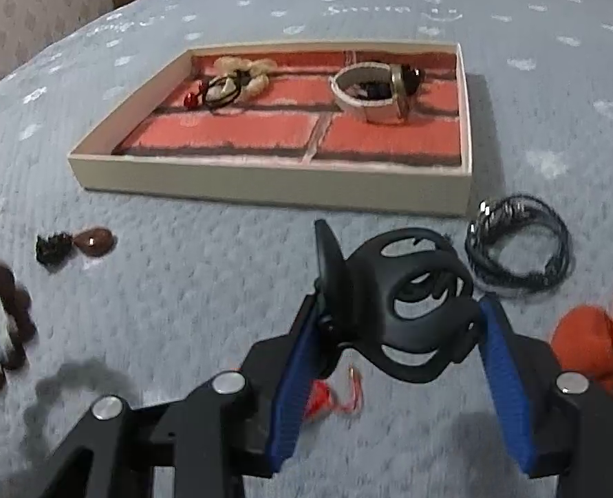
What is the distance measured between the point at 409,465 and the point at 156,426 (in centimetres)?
12.2

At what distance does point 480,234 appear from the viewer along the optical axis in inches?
9.09

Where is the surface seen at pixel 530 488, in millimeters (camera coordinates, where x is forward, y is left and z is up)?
(139, -85, -105)

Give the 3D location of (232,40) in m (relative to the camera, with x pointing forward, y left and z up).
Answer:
(0.576, 0.122, 0.303)

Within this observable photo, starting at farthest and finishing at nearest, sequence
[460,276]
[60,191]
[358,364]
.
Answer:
[60,191]
[358,364]
[460,276]

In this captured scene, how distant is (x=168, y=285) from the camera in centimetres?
25.4

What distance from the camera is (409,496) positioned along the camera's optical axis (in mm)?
151

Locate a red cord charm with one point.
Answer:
(329,402)

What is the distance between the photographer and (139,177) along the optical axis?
1.016 ft

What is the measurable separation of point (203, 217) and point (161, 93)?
22.6 cm

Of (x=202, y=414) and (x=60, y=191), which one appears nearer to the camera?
(x=202, y=414)

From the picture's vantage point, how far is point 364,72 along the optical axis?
366mm

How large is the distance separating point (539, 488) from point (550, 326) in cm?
8.9

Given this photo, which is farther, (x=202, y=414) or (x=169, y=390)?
(x=169, y=390)

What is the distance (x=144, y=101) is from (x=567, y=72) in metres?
0.476

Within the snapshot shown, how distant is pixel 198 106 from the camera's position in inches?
16.42

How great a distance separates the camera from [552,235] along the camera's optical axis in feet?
0.764

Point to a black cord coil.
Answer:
[518,254]

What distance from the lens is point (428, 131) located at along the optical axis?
0.327m
